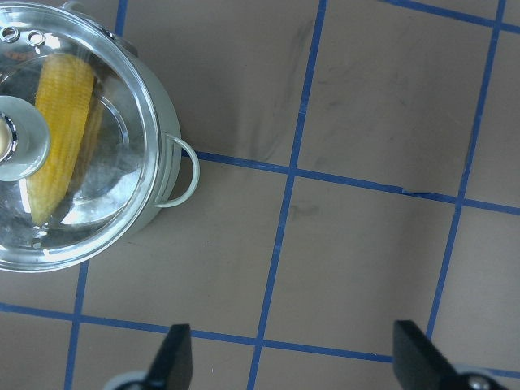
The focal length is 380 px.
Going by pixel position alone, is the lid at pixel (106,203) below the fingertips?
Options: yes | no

no

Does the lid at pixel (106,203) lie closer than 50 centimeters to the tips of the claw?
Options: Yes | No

Yes

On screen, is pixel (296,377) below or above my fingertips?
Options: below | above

below

